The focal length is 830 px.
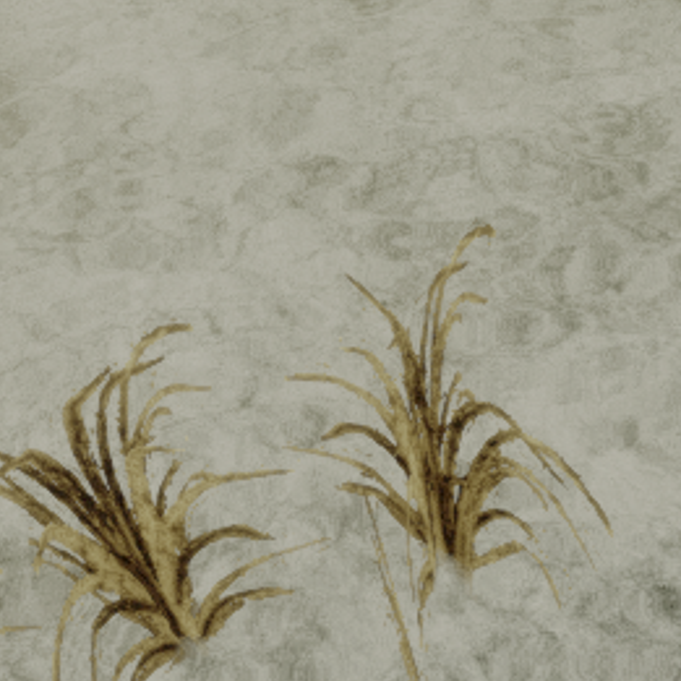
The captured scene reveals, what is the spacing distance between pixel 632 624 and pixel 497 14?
140 inches

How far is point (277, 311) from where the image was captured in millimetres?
4044

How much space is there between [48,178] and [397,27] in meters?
2.43

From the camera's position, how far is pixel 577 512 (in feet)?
11.2

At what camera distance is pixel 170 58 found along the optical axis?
17.4ft

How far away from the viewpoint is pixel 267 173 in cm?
458

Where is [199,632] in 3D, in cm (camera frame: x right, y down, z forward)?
(-50, 94, 303)

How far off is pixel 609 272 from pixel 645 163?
2.44 ft

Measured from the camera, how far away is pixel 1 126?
5083 mm

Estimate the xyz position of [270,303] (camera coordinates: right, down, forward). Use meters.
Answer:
(-0.35, -0.20, 4.07)

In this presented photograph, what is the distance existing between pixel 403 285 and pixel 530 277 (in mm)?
575

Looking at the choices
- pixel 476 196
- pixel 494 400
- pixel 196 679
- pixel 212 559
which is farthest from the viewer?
pixel 476 196

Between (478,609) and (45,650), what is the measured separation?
1.58m

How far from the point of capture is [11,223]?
4571mm

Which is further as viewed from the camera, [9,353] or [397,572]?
[9,353]

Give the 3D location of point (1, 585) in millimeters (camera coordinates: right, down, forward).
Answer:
(-1364, 948, 3433)

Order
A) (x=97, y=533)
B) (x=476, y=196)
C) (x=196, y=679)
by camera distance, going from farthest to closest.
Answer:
(x=476, y=196)
(x=196, y=679)
(x=97, y=533)

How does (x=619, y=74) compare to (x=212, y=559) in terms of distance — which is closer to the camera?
(x=212, y=559)

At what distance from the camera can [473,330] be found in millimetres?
3890

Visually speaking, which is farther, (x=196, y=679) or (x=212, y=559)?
(x=212, y=559)

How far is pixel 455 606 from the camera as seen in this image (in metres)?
3.27

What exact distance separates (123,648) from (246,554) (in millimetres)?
550

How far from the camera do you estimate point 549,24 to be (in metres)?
5.05
